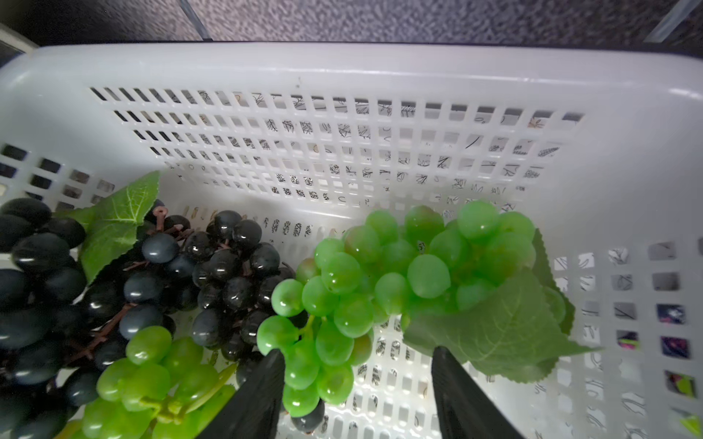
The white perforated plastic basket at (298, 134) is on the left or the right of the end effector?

Left

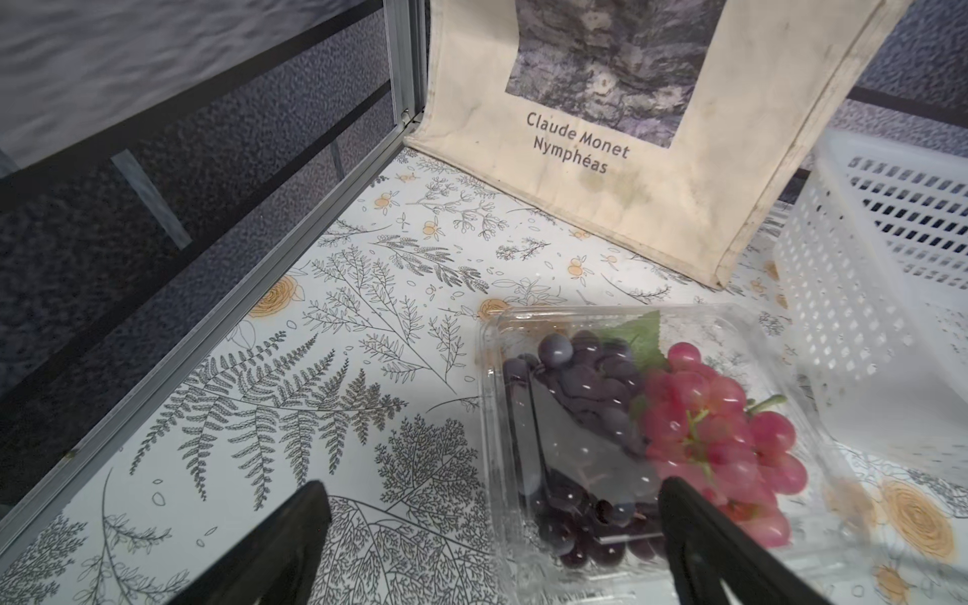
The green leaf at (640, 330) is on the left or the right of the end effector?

Right

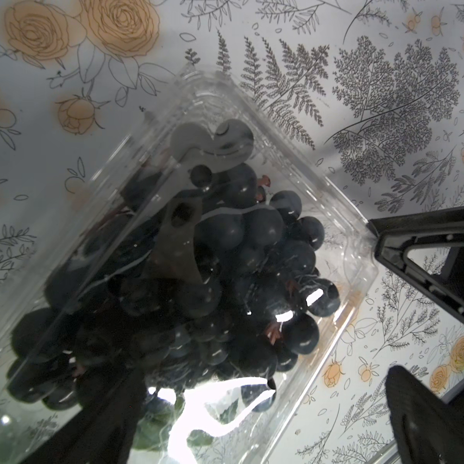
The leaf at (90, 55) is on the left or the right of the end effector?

Left

